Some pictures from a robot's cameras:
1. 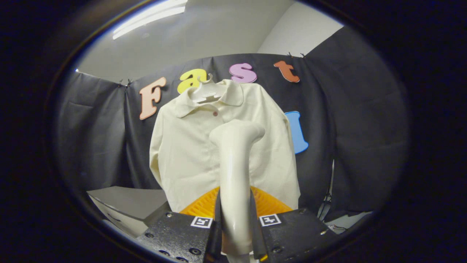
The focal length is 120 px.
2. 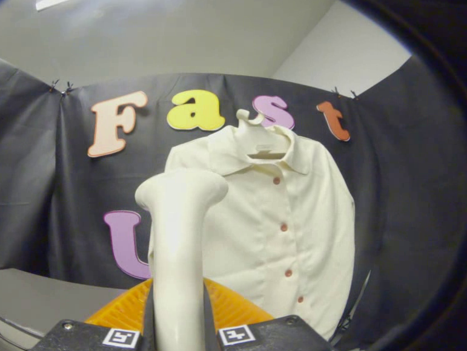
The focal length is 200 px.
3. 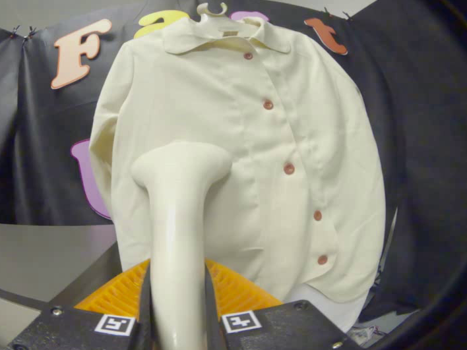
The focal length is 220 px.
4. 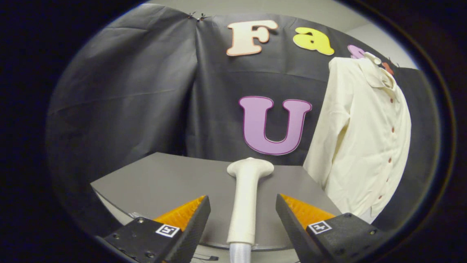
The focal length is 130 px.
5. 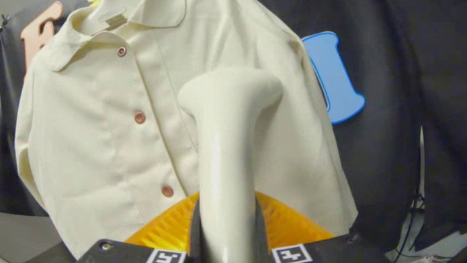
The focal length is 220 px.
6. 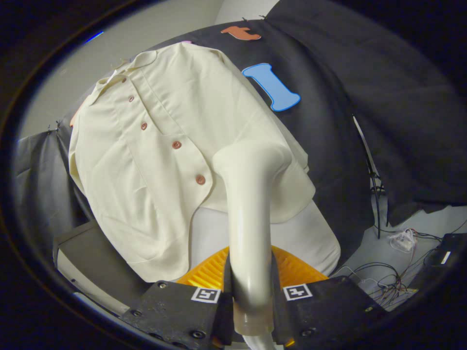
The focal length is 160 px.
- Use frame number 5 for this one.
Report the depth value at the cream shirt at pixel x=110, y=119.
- 23 cm
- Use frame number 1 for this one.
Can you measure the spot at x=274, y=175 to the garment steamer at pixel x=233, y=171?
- 23 cm
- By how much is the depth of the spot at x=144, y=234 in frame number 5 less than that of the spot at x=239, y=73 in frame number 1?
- 66 cm
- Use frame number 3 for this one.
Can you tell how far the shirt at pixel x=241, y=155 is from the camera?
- 26 cm
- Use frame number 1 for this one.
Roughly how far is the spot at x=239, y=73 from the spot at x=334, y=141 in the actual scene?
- 90 cm
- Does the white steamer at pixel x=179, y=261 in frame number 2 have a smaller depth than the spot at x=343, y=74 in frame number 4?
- Yes
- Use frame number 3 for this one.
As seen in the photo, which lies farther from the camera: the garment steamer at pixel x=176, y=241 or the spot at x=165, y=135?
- The spot at x=165, y=135
